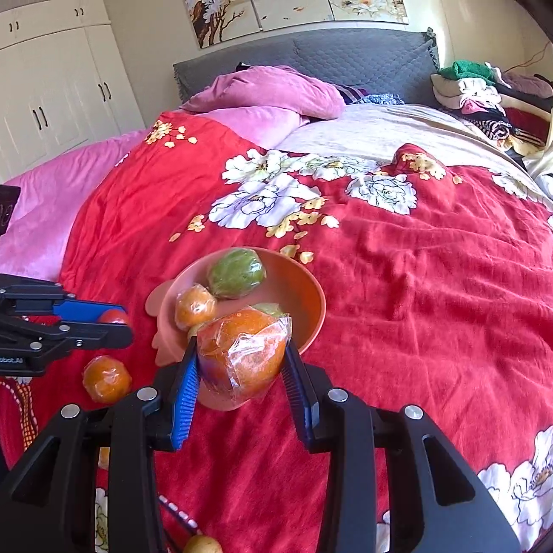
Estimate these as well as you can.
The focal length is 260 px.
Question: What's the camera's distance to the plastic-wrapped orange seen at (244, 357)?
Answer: approx. 9.3cm

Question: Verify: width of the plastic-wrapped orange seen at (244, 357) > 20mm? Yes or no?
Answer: yes

